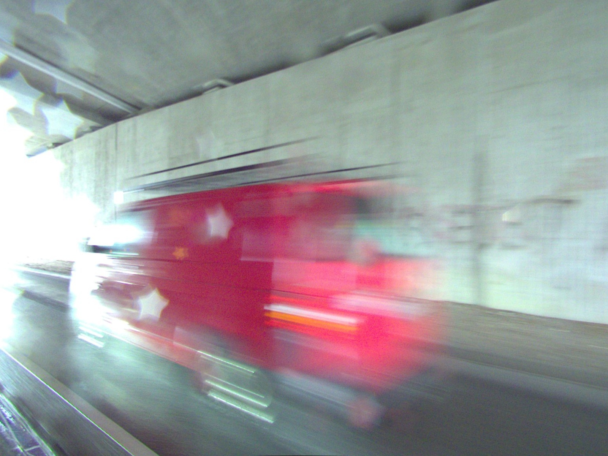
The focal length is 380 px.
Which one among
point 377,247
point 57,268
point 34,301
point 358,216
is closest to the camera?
point 377,247

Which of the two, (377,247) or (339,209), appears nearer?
(377,247)

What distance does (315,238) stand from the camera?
2.49 m

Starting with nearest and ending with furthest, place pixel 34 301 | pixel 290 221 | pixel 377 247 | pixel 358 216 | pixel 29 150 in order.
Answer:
1. pixel 377 247
2. pixel 358 216
3. pixel 290 221
4. pixel 34 301
5. pixel 29 150

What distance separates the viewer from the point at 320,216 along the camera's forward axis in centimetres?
254

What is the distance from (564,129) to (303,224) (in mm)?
5258

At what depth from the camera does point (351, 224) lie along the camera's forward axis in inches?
92.9

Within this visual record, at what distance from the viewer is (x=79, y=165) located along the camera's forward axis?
18.9 m

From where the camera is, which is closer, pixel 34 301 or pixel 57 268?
pixel 34 301

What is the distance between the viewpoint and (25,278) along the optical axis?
13.3 m

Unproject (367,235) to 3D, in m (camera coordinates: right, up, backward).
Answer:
(0.38, -0.04, -2.27)

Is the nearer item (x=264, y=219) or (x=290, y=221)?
(x=290, y=221)

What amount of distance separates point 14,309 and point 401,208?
338 inches

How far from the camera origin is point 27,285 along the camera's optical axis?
37.2ft

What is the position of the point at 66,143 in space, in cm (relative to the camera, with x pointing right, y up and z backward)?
(-1383, 477, -2202)

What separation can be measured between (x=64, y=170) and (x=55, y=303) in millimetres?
14833

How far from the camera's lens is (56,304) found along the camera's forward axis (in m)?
8.02

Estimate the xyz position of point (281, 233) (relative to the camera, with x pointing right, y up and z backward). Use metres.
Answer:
(-0.16, -0.03, -2.70)

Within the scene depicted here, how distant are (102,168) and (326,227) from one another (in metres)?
17.4

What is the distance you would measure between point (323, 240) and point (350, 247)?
8.9 inches

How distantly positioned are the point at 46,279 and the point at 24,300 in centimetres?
486

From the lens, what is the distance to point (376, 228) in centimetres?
223

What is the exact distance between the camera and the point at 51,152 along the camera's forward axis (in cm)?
2182
